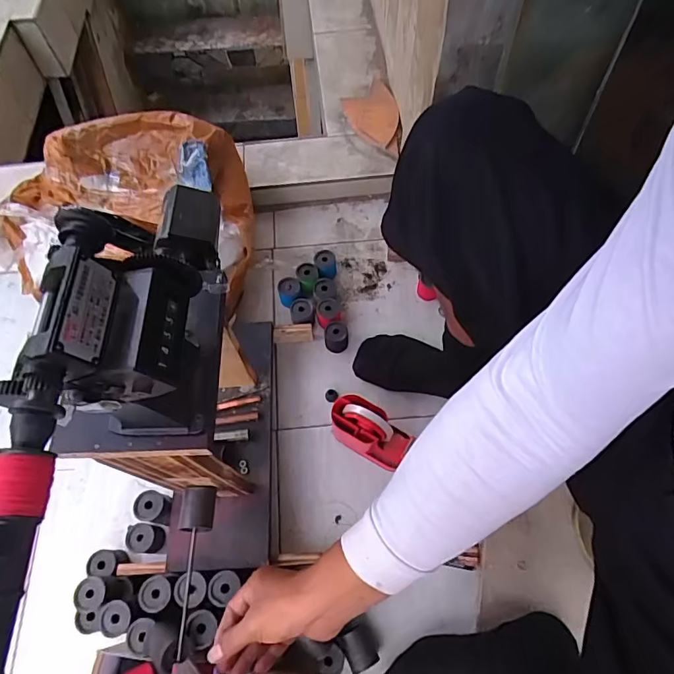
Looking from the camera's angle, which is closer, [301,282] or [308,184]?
[301,282]

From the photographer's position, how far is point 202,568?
25.94 inches

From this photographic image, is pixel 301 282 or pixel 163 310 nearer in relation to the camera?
pixel 163 310

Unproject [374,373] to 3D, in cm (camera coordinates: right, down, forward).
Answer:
(6.8, 6.7, 84.5)

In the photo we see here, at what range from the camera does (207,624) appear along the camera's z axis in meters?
0.613

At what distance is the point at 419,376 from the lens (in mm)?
828

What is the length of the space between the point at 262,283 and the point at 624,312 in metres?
0.745

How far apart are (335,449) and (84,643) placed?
18.82 inches

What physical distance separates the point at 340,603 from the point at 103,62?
2132 millimetres

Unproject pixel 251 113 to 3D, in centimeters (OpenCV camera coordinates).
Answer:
(-39.7, -103.7, 213.8)

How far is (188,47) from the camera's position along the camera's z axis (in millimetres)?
2073

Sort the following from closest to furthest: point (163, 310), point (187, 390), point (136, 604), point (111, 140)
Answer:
point (163, 310) < point (187, 390) < point (136, 604) < point (111, 140)

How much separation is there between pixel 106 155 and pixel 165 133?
0.405ft

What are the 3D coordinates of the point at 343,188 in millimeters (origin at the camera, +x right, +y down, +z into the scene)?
(14, -333, 1030)

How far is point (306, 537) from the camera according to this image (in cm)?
74.8

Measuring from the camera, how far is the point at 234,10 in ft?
6.855

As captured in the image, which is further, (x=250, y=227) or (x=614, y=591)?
(x=250, y=227)

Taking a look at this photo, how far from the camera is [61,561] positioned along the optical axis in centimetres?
76.1

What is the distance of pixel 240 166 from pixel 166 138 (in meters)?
0.142

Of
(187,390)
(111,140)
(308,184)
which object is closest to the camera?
(187,390)

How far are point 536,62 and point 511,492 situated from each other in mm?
537

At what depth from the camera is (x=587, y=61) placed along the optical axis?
59.6 centimetres

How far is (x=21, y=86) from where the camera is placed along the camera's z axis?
1.389 m
